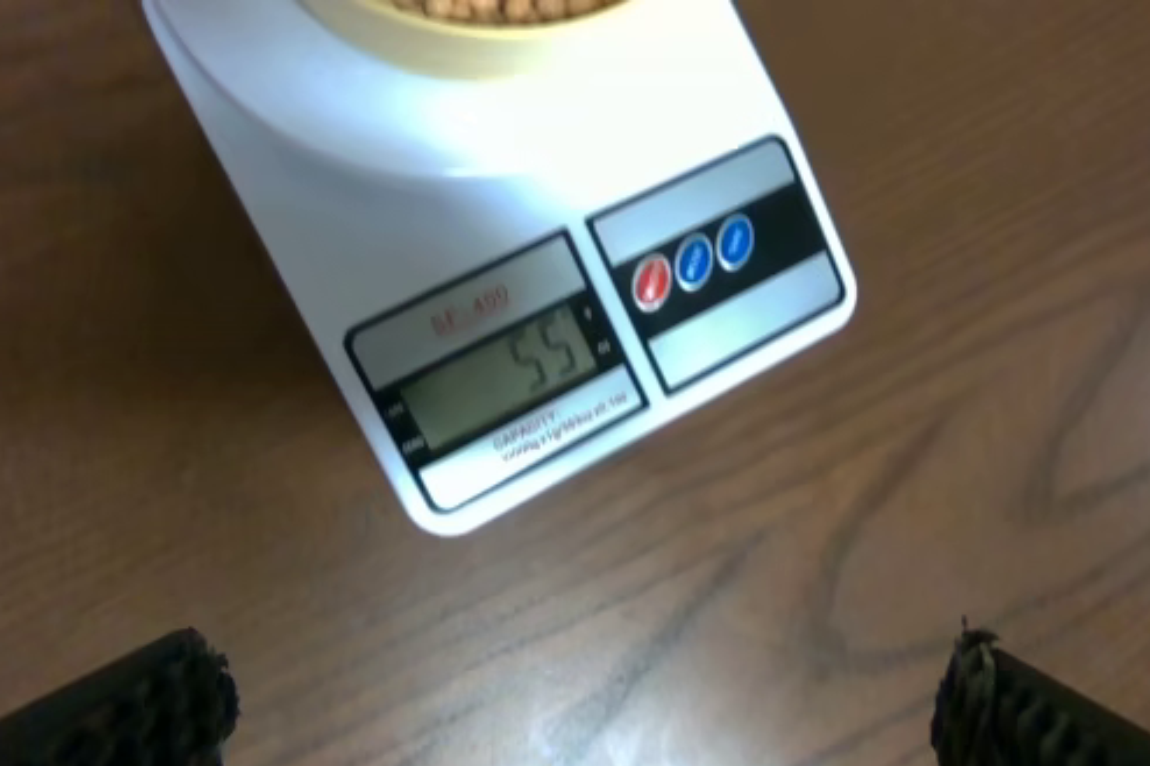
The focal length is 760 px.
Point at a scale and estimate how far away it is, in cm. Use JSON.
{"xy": [550, 236], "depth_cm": 20.8}
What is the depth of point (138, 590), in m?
0.200
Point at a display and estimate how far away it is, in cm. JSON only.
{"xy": [529, 362], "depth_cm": 20.8}
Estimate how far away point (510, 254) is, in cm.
20.5
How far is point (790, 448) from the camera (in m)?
0.243
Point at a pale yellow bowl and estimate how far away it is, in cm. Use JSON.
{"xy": [457, 50], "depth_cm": 15.3}
